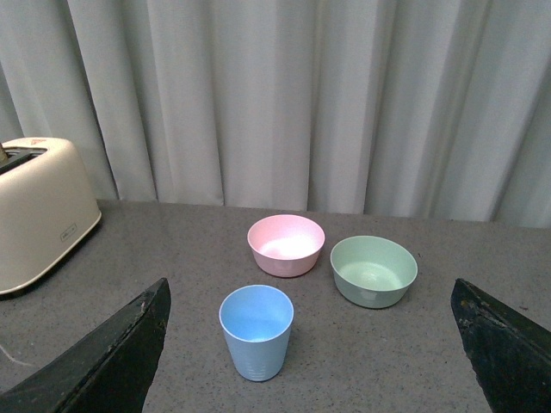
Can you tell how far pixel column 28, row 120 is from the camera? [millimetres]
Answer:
638 millimetres.
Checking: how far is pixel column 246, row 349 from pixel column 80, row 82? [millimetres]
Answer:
552 millimetres.
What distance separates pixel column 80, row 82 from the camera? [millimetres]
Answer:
601 millimetres.
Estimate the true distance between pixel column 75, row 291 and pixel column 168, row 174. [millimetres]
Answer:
282 millimetres.
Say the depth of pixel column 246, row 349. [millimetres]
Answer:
334 millimetres.
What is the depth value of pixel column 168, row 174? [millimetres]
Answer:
688 millimetres.
